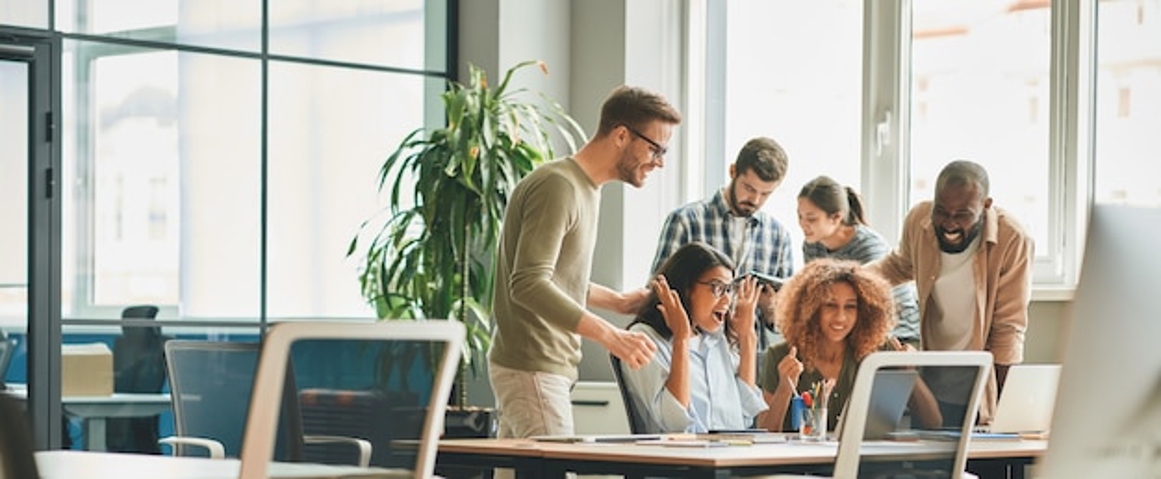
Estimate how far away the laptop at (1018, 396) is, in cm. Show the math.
Endpoints: (981, 403), (1054, 403)
Physical span ≈ 21.2 cm
Apparent span = 1054 - 981 = 73 px
Focal length ≈ 1840 px
Depth = focal length · physical span / apparent span = 1840 · 21.2 / 73 = 534.4 cm
